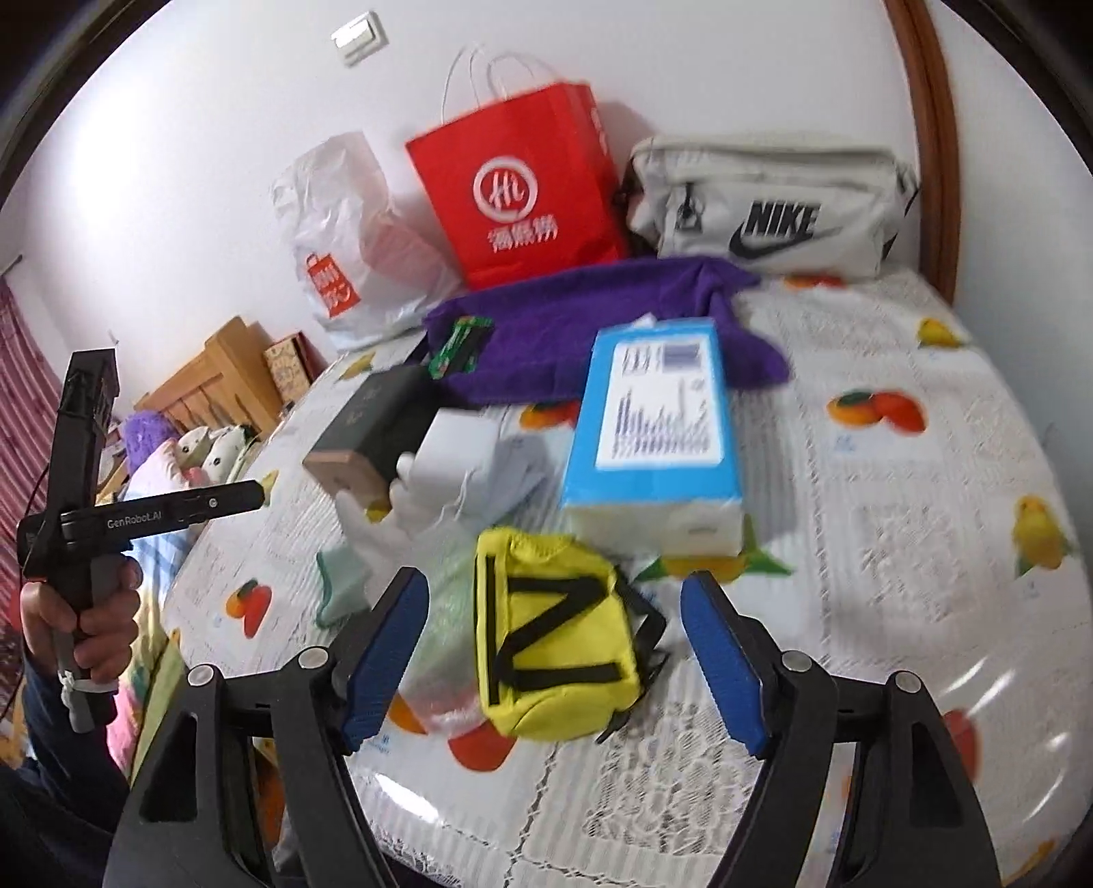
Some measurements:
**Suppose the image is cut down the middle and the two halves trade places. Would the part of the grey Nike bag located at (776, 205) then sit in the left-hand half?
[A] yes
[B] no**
A

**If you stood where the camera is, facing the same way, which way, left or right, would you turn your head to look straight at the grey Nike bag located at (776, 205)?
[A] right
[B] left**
A

